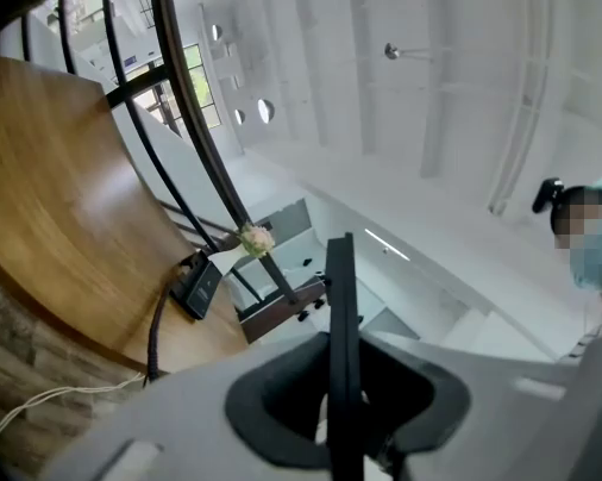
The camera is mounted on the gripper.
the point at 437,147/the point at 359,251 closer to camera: The point at 437,147
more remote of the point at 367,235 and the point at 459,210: The point at 367,235
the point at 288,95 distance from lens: 405 cm
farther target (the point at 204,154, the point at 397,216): The point at 397,216
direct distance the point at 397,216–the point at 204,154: 203 cm
